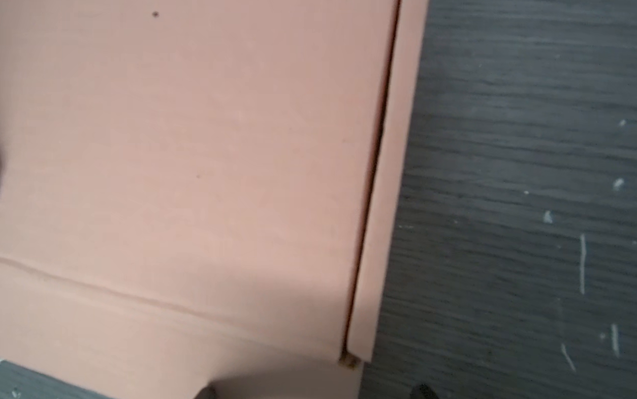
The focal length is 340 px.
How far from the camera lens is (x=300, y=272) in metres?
0.08

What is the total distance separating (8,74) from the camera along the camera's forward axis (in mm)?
109

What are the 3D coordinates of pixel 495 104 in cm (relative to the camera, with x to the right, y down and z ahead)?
(5.8, -2.9, 11.4)

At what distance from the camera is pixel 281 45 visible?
0.09 meters

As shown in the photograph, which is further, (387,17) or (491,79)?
(491,79)

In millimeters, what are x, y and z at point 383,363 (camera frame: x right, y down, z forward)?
(22, 52, 114)

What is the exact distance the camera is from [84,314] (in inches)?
3.86

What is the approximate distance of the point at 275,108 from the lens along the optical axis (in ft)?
0.28

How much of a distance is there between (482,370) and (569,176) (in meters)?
0.06

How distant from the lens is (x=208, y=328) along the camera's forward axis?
8.7 cm

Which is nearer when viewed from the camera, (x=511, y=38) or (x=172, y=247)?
(x=172, y=247)

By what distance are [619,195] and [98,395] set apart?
0.20 meters

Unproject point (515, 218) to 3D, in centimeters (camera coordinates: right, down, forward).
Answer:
(6.3, 0.6, 10.9)

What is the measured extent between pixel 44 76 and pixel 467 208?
0.14m

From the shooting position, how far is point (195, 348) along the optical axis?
0.294 feet

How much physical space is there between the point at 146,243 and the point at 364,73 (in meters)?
0.07

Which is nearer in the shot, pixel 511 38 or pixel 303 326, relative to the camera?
pixel 303 326

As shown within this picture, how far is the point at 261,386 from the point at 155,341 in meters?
0.03

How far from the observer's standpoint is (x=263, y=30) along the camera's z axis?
0.09 metres

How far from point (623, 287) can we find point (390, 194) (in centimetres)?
8.1

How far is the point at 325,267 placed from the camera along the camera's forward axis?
0.08m
